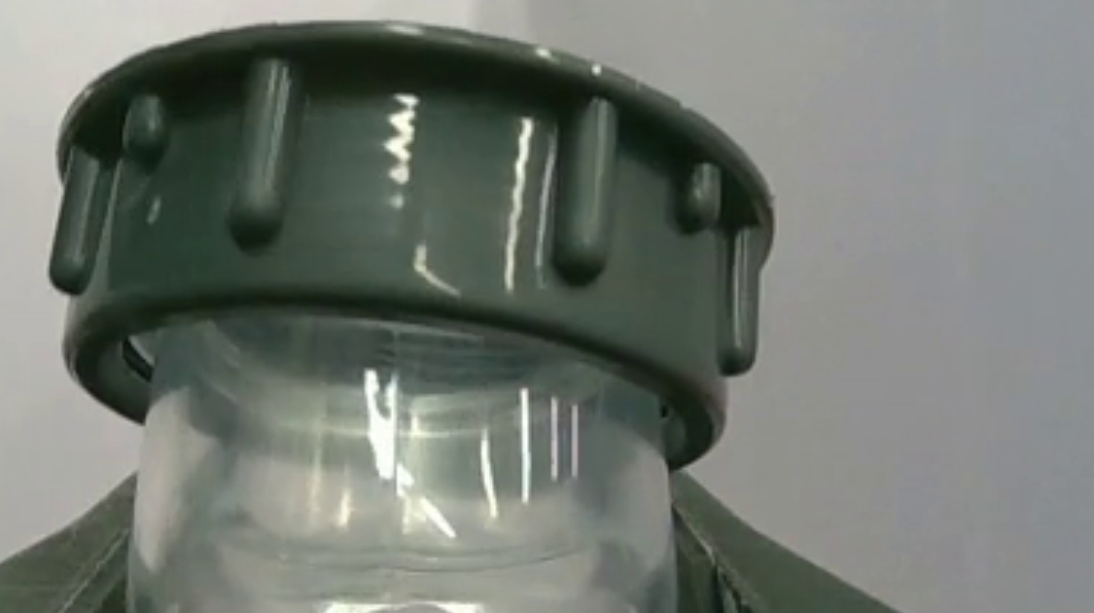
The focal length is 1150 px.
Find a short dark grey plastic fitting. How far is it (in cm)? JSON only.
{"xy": [398, 170], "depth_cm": 8.5}
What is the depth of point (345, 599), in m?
0.089
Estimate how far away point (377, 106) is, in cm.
8.6
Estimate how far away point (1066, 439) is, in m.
0.759
